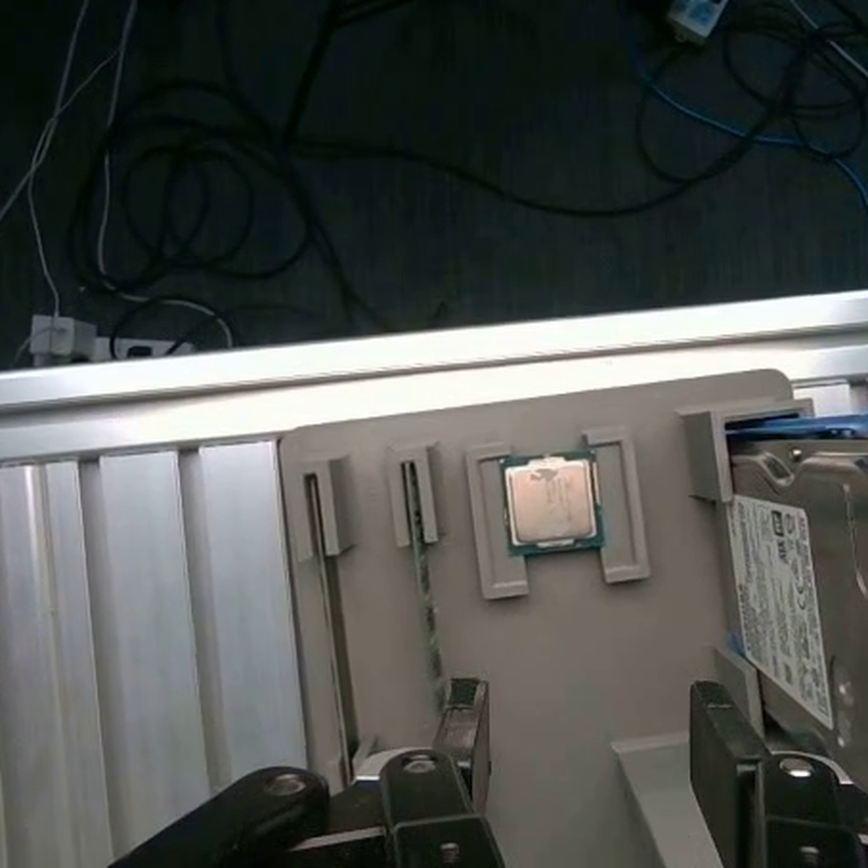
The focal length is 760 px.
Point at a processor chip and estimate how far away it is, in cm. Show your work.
Pixel: (549, 490)
Opposite edges: (548, 456), (556, 549)
Size in the image = √((556 − 548)² + (549 − 456)²) = 93 px
Actual size ≈ 3.6 cm
Depth = focal length × actual size ÷ size in the image = 760 × 3.6 ÷ 93 = 29.4 cm
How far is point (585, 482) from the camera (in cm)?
29.1
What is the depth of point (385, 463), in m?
0.300
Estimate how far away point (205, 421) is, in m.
0.304
